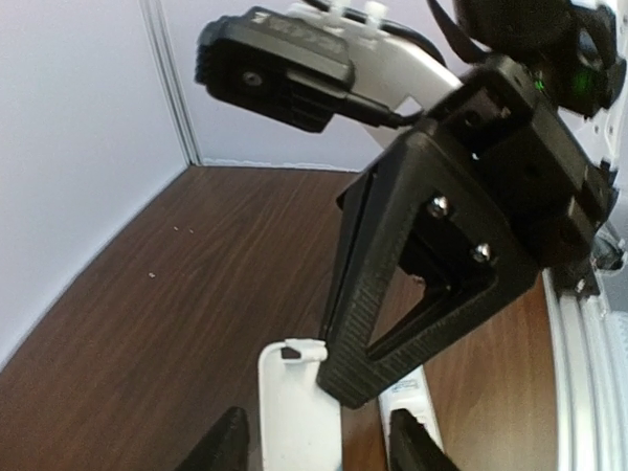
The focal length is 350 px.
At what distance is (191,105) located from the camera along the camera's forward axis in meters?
0.738

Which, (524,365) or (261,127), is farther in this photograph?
(261,127)

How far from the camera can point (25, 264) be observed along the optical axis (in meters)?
0.442

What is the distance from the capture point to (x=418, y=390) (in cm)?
28.7

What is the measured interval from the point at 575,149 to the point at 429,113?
5.0 cm

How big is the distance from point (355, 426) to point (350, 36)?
30.3 centimetres

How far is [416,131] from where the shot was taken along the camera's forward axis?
10.1cm

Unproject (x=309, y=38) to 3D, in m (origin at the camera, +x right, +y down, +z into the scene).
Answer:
(-0.002, -0.064, 0.102)

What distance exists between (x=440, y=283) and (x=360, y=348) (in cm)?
4.5

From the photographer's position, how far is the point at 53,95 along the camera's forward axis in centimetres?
45.5

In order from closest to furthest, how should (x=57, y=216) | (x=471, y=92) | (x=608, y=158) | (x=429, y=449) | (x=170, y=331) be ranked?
(x=429, y=449) → (x=471, y=92) → (x=608, y=158) → (x=170, y=331) → (x=57, y=216)

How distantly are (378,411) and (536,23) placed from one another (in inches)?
12.42

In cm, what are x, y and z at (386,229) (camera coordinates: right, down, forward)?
(2.0, -0.2, 9.7)

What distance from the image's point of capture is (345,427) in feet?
0.949

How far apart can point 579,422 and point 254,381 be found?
33.4 centimetres

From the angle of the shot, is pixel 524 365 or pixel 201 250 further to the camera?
pixel 201 250

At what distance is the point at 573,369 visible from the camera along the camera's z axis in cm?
28.4

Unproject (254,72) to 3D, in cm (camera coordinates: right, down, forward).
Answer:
(-2.0, -5.4, 10.7)

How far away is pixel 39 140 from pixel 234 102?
546 millimetres

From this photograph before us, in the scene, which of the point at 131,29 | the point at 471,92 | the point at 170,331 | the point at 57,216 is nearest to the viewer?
the point at 471,92

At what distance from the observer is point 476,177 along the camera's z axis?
101mm

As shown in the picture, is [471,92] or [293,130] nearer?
[471,92]

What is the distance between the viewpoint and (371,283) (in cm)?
9.6
